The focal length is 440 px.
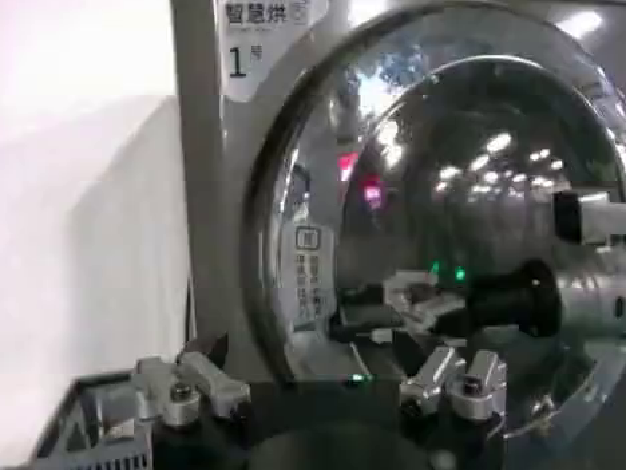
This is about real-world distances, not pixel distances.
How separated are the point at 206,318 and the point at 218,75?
0.877 ft

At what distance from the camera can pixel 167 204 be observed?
125.2cm

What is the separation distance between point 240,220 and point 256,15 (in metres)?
0.221

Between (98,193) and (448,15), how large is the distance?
101.8 cm

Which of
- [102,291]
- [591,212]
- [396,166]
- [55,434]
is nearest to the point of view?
[591,212]

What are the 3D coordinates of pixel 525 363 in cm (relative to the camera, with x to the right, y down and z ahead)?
(25.7, 15.6, 54.3)

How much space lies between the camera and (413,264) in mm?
540

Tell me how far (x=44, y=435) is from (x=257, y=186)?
707 mm

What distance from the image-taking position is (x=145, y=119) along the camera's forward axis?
121.8 centimetres

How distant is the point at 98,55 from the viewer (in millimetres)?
1169

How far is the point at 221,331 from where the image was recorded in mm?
498

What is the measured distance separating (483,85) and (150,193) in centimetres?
96.9

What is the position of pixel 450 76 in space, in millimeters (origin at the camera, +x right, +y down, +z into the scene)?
(155, -179, 509)

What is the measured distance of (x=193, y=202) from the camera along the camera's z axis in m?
0.492

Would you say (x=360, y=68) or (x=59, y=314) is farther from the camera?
(x=59, y=314)

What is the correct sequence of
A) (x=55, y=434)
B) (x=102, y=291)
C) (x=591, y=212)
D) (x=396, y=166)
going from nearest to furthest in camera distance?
(x=591, y=212) → (x=396, y=166) → (x=55, y=434) → (x=102, y=291)

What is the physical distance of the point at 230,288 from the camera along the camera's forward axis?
0.494 metres

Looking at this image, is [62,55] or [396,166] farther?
[62,55]

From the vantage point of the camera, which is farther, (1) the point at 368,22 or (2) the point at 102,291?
(2) the point at 102,291

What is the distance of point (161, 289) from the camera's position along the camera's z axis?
124.7cm

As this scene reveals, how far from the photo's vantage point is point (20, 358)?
1.122 meters

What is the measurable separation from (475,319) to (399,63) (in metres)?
0.281

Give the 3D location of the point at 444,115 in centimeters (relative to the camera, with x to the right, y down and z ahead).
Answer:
(15.6, -14.1, 53.2)
